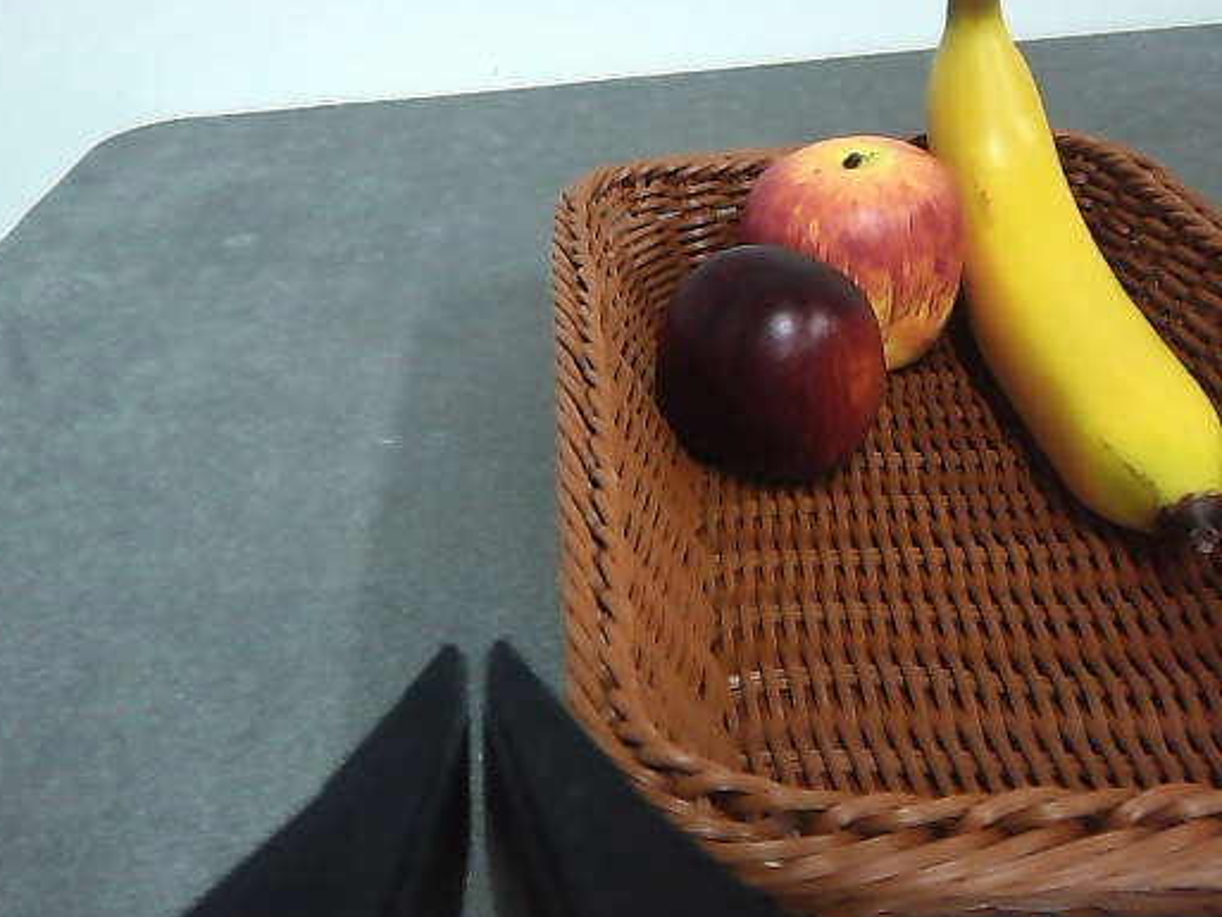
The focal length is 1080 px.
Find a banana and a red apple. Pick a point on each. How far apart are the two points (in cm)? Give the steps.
Banana: pixel (1113, 408), depth ≈ 27.5 cm
Red apple: pixel (870, 206), depth ≈ 32.2 cm
Gap in the image plane ≈ 7.5 cm
Depth gap = 32.2 - 27.5 = 4.7 cm
Straight-line distance = sqrt(gap in the image plane^2 + depth gap^2) = sqrt(7.5^2 + 4.7^2) = 8.9 cm
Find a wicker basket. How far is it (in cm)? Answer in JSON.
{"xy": [901, 682], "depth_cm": 25.1}
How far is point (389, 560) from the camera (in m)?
0.32
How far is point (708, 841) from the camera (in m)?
0.17
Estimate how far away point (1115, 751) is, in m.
0.23
